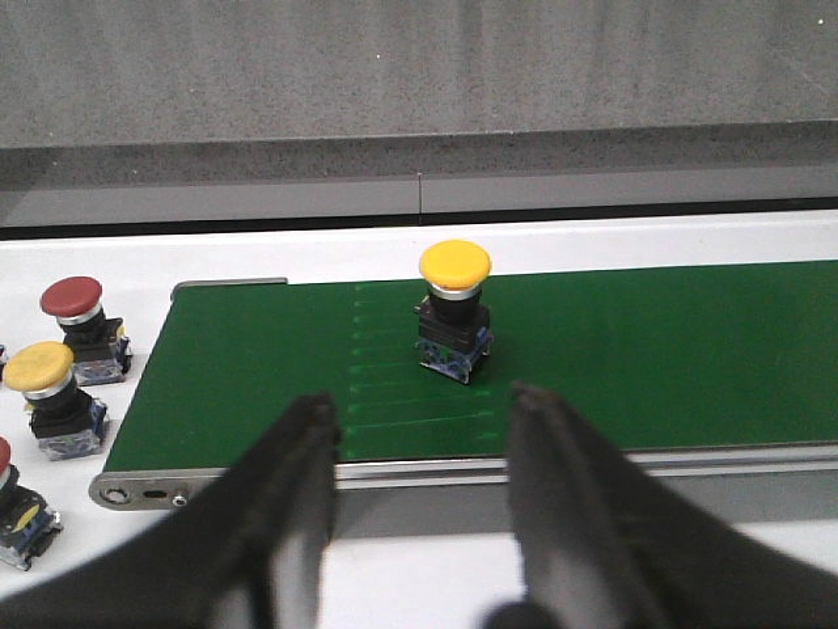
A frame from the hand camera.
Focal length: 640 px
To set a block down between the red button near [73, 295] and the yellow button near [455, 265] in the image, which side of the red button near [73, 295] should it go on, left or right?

Right

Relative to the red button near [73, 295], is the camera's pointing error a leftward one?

No

